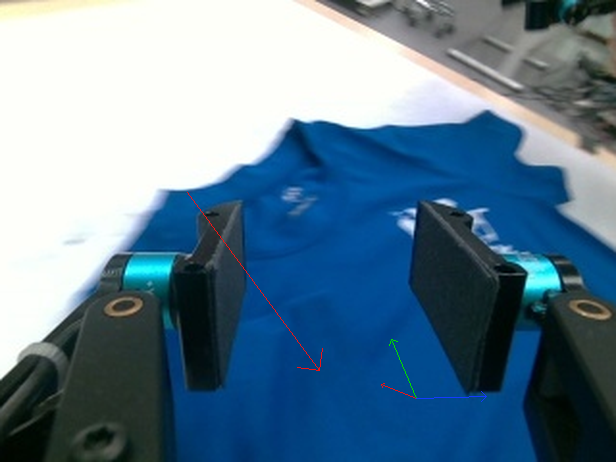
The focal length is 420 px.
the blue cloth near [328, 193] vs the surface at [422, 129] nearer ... the blue cloth near [328, 193]
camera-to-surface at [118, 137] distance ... 255 mm
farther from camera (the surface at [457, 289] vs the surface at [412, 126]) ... the surface at [412, 126]
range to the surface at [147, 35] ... 356 mm
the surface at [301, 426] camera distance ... 163 mm
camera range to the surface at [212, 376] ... 83 mm
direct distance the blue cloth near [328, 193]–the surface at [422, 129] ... 143 mm
